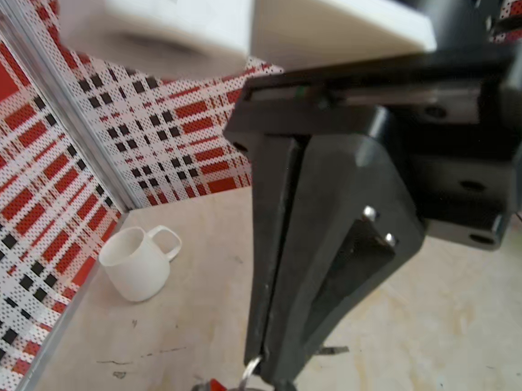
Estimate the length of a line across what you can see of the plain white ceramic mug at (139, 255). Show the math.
Real span ≈ 11.1 cm
Endpoints: (117, 233), (165, 281)
Apparent span = sqrt((165 - 117)^2 + (281 - 233)^2) = 68 px
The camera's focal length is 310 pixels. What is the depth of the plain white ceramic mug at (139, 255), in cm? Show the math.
Distance from the camera = focal length * real span / apparent span = 310 * 11.1 / 68 = 50.6 cm
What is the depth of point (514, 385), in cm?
28.8
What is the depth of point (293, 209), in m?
0.100
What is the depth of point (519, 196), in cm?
9.4
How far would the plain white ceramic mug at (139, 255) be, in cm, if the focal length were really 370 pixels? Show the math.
Distance from the camera = focal length * real span / apparent span = 370 * 11.1 / 68 = 60.4 cm
